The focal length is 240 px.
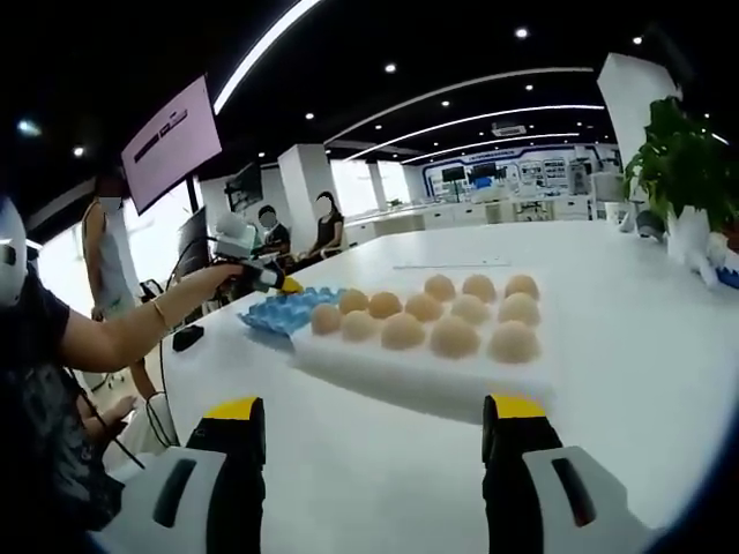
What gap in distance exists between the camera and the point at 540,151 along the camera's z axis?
15.339 ft

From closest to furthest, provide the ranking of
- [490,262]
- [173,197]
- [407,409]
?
1. [407,409]
2. [490,262]
3. [173,197]

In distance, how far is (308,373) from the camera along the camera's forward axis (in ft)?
0.885

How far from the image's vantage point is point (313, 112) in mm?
3173

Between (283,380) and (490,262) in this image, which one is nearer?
(283,380)

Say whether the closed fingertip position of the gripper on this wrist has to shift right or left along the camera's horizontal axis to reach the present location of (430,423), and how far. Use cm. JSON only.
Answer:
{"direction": "right", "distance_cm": 3.3}

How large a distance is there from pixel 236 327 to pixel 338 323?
13.19 inches

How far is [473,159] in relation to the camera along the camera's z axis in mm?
5487

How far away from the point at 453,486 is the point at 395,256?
695 millimetres

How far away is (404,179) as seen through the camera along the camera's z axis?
5648mm

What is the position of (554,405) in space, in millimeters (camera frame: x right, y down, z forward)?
(142, 94, 135)

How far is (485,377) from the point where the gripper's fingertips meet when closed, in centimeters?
7.6

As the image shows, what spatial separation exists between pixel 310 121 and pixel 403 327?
4.488 meters

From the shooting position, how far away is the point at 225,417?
0.259 ft

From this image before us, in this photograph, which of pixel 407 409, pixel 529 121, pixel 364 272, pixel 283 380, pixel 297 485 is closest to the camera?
pixel 297 485

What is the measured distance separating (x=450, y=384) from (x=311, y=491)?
0.133 metres

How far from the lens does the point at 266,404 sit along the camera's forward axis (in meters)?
0.224

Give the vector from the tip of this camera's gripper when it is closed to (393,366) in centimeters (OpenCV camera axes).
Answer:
(0.6, 1.5, 7.6)

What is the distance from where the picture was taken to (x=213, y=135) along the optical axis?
581 mm

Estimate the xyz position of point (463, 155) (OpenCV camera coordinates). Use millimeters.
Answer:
(2409, -3493, 5530)

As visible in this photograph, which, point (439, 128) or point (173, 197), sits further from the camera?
point (439, 128)

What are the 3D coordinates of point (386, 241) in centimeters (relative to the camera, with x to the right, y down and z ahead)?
(5.8, -20.0, 109.6)

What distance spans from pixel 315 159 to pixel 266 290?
4.706 meters

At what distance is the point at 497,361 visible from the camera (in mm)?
163

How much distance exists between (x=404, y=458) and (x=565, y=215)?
9.212ft

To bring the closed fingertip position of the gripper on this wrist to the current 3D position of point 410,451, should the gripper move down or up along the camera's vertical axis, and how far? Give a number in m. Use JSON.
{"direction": "down", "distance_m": 0.064}
